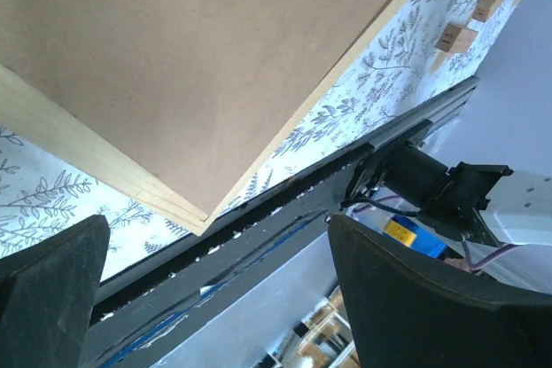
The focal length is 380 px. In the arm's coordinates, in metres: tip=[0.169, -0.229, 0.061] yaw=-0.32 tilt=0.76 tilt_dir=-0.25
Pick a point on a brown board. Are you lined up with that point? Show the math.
Brown board: at (181, 46)
Spot straight below the gripper: (167, 171)
Offset right in the picture ~ 0.016 m
Offset up in the picture ~ 0.052 m
Picture right, in the arm's axes = (cos(yaw), sin(yaw)) = (cos(-0.32), sin(-0.32)) = (0.949, -0.315)
Picture up, in the arm's axes = (-sin(yaw), cos(yaw)) = (0.315, 0.949)
Move = offset right * picture right + offset up * picture up = 0.016 * (0.949, -0.315) + 0.052 * (0.315, 0.949) = (0.032, 0.044) m
New position = tip + move = (0.169, -0.229) + (0.032, 0.044) = (0.201, -0.185) m
Distance to move = sqrt(0.032**2 + 0.044**2) = 0.054 m
Lined up (within 0.02 m)? 0.054 >= 0.02, so no
